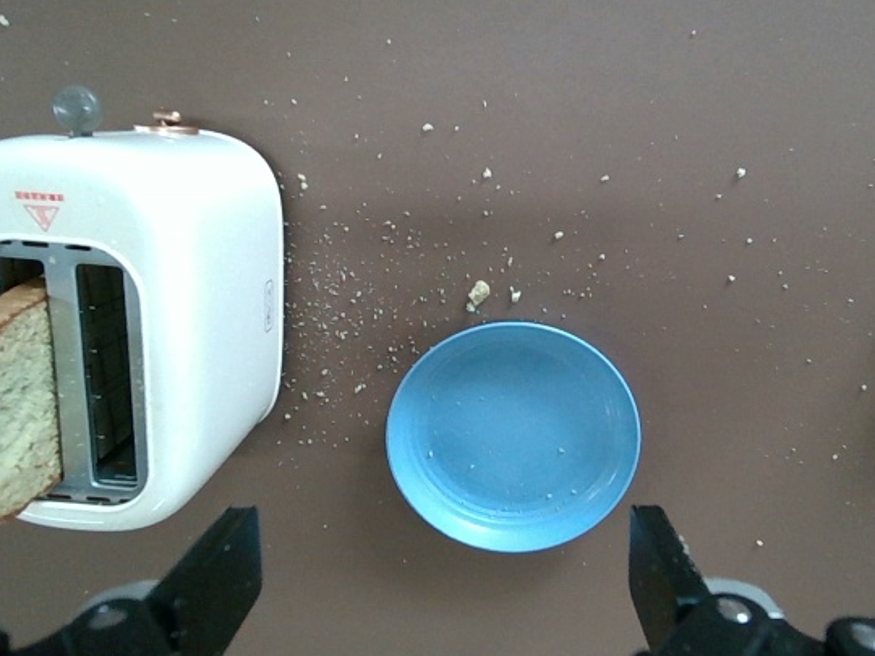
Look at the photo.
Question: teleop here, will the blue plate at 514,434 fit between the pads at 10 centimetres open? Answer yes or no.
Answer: no

